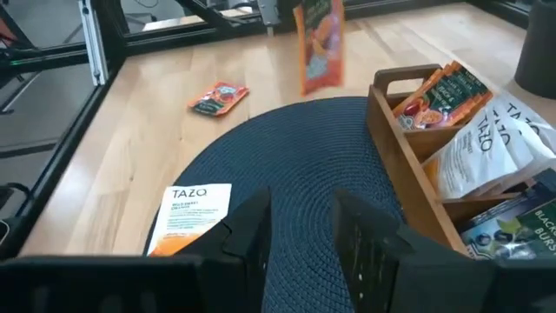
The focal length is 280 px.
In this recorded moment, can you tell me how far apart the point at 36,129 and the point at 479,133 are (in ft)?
7.875

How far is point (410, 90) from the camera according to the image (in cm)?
37.9

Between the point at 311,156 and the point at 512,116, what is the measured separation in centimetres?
17.2

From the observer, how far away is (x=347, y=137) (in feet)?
1.064

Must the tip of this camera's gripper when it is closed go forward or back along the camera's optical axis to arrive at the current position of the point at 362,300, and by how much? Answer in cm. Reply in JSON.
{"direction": "back", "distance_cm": 2.9}

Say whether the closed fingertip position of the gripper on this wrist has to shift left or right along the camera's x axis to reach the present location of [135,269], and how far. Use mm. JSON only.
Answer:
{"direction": "left", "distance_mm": 28}

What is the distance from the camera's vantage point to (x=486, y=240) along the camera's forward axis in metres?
0.186

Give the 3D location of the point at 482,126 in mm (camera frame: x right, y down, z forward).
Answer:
(153, -21, 209)

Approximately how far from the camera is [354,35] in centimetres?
52.4

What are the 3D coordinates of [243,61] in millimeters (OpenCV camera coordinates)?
(-58, -165, 496)

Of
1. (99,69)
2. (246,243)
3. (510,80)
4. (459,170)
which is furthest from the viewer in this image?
(99,69)

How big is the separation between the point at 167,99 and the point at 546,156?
431mm

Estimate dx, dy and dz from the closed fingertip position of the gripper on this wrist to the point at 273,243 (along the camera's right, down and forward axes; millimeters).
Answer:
(-14, 57, 130)

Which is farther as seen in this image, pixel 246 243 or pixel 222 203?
pixel 222 203

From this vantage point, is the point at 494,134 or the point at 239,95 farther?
the point at 239,95

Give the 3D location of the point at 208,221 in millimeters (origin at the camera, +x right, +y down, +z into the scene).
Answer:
(-63, 61, 259)

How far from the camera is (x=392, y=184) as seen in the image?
265mm

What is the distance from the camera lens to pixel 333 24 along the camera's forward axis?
0.195 metres

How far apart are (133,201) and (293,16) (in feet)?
1.520

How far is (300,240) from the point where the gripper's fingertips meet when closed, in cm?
14.0

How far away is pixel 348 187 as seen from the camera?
0.274 meters

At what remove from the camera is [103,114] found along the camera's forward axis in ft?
1.381

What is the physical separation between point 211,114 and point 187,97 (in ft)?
0.237

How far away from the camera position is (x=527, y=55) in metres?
0.343

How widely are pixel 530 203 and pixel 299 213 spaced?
164mm

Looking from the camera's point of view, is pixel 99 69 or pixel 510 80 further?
pixel 99 69

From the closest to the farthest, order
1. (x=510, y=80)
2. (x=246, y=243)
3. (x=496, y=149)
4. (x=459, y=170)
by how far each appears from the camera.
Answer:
1. (x=246, y=243)
2. (x=496, y=149)
3. (x=459, y=170)
4. (x=510, y=80)
